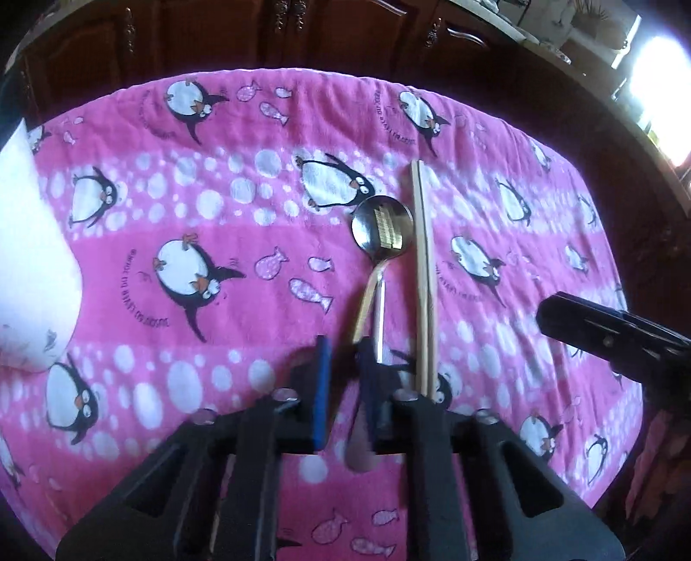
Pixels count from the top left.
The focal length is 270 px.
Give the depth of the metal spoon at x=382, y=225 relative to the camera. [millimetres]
162 mm
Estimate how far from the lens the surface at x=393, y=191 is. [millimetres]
187 mm
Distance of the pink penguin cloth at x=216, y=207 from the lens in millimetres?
148 mm
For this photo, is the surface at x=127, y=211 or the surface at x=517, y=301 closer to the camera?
the surface at x=127, y=211
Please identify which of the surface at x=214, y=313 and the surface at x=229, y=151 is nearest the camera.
the surface at x=214, y=313
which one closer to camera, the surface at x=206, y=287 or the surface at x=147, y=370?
the surface at x=147, y=370
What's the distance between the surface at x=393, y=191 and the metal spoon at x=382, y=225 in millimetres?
43 mm
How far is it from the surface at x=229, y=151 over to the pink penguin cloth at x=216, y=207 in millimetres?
49 mm
